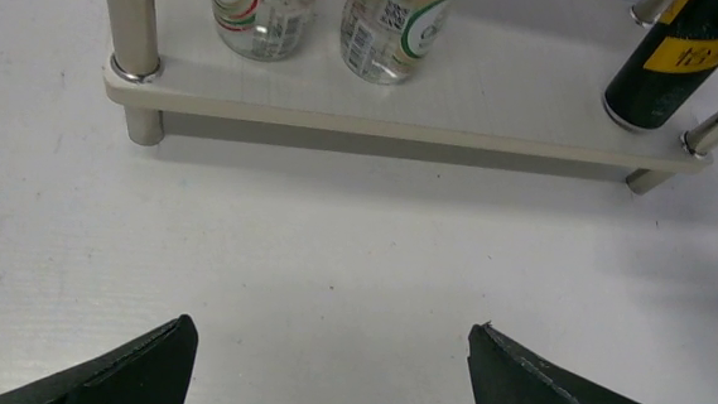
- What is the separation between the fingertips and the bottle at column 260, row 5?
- about 22.5 cm
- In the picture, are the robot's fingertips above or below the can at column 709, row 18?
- below
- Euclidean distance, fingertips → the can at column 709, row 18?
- about 36.0 cm
